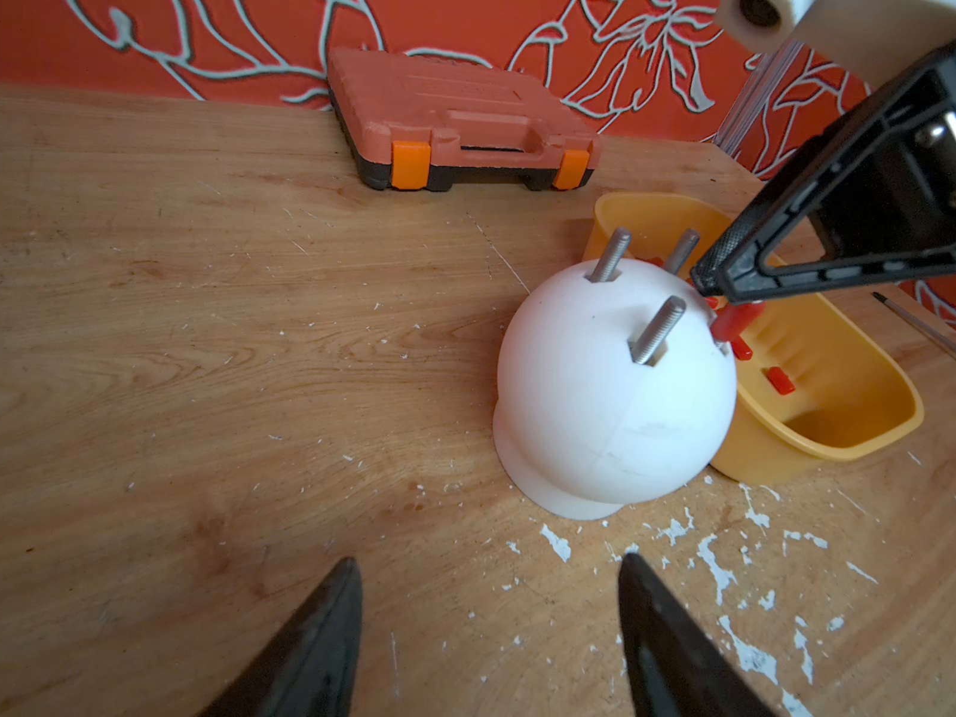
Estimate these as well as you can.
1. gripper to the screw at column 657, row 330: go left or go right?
right
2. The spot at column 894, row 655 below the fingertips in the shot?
yes
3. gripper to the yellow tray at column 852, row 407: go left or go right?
right
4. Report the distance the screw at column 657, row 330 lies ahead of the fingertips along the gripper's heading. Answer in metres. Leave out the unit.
0.074
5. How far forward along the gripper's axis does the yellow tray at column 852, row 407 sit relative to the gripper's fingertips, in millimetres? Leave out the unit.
187
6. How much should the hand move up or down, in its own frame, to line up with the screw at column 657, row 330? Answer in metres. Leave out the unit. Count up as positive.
0.026
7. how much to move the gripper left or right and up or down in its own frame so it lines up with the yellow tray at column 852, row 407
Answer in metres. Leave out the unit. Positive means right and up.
(0.274, -0.085)
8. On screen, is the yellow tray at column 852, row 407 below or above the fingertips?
above
